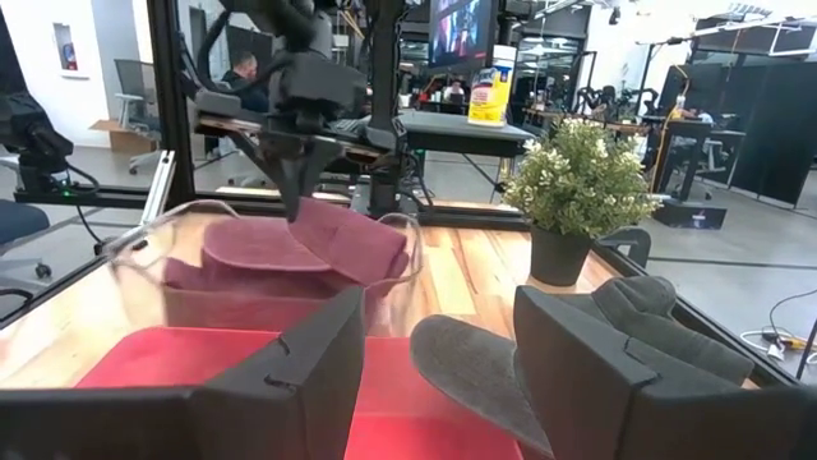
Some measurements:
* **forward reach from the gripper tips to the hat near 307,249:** 256 mm
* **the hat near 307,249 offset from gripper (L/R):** 102 mm left
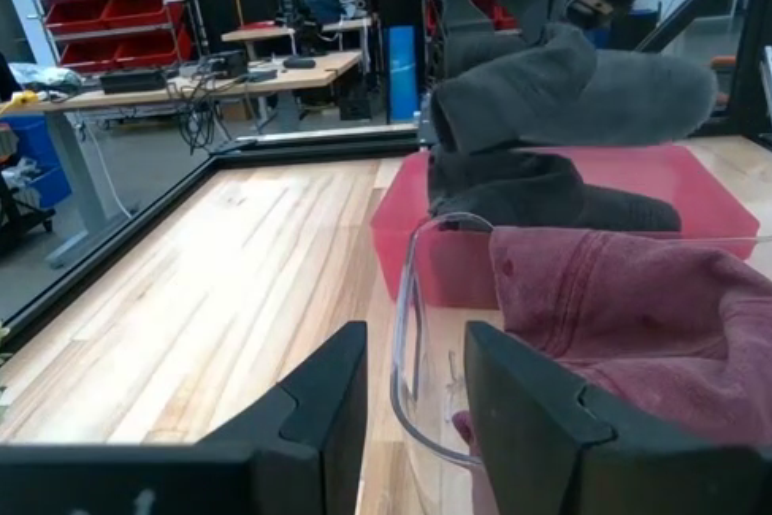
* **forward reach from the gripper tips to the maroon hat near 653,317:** 111 mm
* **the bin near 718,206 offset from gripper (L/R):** 249 mm right
